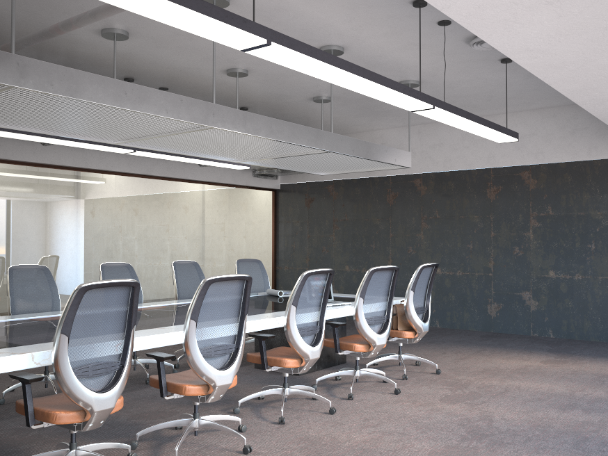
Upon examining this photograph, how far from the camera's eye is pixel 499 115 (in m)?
9.43

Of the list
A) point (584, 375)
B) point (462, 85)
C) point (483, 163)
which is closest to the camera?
point (584, 375)

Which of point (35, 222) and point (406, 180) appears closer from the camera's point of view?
point (35, 222)

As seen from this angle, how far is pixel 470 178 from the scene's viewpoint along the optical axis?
9.70 metres

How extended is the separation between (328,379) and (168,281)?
184 inches

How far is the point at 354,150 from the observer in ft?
21.6

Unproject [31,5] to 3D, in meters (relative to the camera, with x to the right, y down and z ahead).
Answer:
(-2.27, -1.86, 5.21)

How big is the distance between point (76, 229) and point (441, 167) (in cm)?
569

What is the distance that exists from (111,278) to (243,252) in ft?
16.8

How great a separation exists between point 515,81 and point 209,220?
5.63 meters

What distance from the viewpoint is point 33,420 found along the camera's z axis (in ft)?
11.0

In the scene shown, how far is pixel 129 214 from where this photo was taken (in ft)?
31.3

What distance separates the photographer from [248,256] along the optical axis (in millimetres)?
11590

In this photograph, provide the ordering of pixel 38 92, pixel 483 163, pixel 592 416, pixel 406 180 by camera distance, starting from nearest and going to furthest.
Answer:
1. pixel 38 92
2. pixel 592 416
3. pixel 483 163
4. pixel 406 180

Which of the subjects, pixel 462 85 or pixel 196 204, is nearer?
pixel 462 85

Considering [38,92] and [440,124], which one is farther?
[440,124]

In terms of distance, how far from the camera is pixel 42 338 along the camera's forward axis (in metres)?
3.99

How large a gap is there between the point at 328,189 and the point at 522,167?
3589 mm

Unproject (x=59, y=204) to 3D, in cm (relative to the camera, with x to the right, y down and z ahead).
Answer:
(-339, -32, 863)

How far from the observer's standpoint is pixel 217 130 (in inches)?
205

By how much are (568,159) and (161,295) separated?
21.4ft

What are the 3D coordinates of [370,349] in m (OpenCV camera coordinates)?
(0.60, 1.09, 5.55)

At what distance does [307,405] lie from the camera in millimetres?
5168
